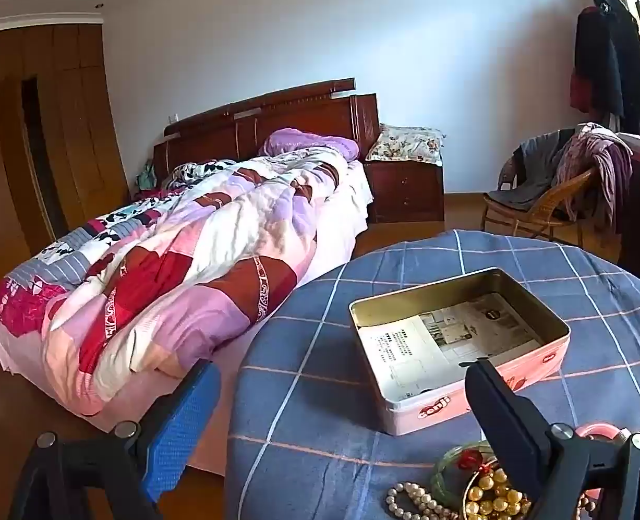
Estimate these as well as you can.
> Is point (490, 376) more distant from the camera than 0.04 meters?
yes
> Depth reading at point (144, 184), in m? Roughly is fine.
2.7
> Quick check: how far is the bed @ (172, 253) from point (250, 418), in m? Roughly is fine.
0.7
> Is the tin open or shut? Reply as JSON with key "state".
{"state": "open"}
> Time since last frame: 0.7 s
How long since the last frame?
It has been 0.7 s since the last frame.
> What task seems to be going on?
The gripper seems to be putting jewelry from the table into the open tin, or about to.
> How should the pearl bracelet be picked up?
Gently, without pulling on the string
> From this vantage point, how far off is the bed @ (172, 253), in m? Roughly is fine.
0.8
